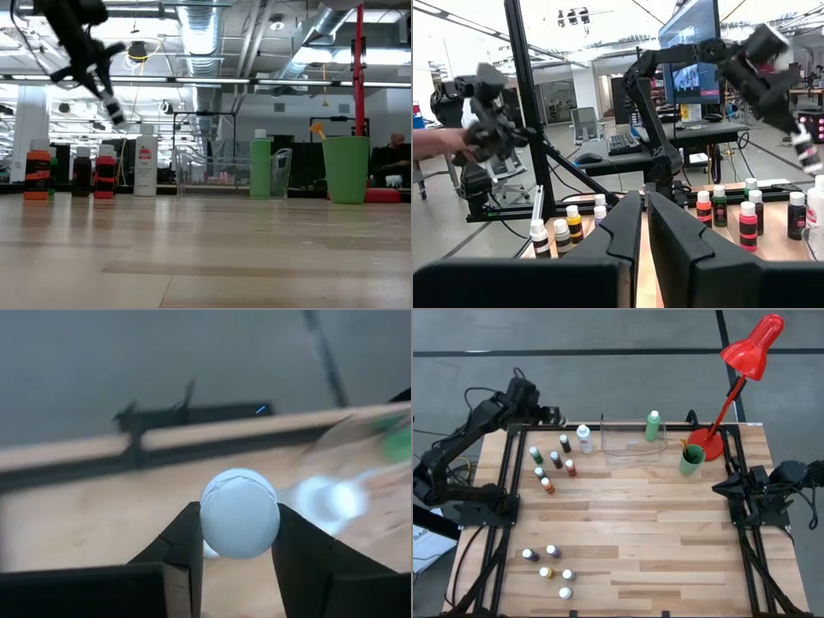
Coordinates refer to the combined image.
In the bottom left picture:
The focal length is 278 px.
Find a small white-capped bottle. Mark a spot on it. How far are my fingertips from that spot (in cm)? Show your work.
Where the fingertips would meet: at (246, 515), depth ≈ 11.0 cm
Small white-capped bottle: at (240, 514), depth ≈ 8.9 cm
Ahead = object depth - fingertip depth = 8.9 - 11.0 = -2.1 cm
Right of the fingertips ≈ -0.4 cm
Down from the fingertips ≈ -0.4 cm
Total distance = √(ahead² + right² + down²) = √((-2.1)² + (-0.4)² + (-0.4)²) = 2.2 cm
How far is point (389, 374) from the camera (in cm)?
178.1
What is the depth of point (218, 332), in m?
1.441
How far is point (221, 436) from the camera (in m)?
0.356
